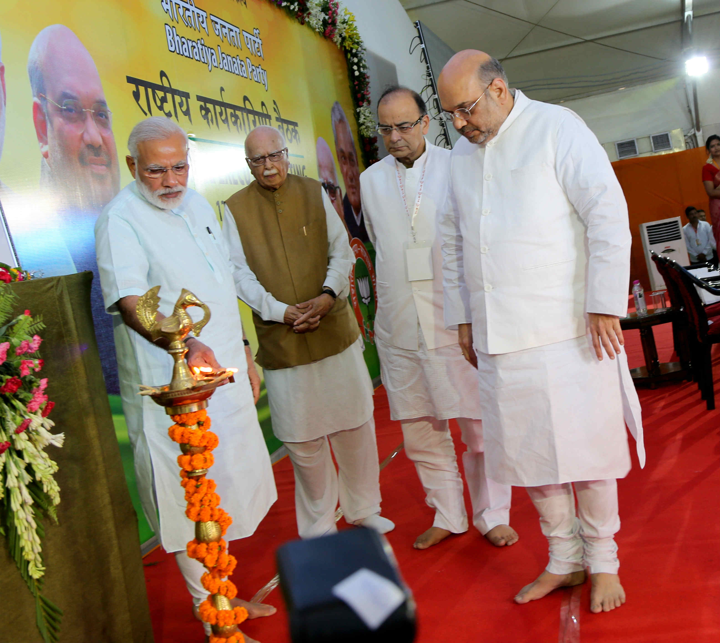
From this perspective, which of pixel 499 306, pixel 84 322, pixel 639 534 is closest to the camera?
pixel 84 322

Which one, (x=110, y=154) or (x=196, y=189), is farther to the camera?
(x=196, y=189)

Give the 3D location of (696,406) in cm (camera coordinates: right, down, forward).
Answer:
(215, 54, 429)

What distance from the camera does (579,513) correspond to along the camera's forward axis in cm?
215

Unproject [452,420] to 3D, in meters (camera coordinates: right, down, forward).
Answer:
(0.72, 0.76, 5.17)

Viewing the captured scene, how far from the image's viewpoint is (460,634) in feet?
6.82

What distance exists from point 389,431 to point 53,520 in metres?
3.40

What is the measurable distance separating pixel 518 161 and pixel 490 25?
10.9 m

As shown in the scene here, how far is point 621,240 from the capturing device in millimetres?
1923

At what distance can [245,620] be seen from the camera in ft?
7.25

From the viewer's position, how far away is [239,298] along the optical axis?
134 inches

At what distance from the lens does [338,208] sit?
6.29m

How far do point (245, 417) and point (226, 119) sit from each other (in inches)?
115

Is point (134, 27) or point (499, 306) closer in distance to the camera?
point (499, 306)

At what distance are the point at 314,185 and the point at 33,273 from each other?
125 centimetres

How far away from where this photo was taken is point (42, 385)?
1534mm

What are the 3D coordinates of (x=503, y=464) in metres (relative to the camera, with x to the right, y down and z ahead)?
(0.47, 0.46, 2.17)

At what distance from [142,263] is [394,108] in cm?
124

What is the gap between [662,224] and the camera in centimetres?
1167

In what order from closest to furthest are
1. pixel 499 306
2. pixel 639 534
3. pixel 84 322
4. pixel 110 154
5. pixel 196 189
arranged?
pixel 84 322, pixel 499 306, pixel 639 534, pixel 110 154, pixel 196 189

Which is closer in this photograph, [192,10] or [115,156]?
[115,156]

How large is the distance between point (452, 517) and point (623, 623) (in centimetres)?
93

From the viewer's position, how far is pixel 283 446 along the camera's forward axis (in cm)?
491
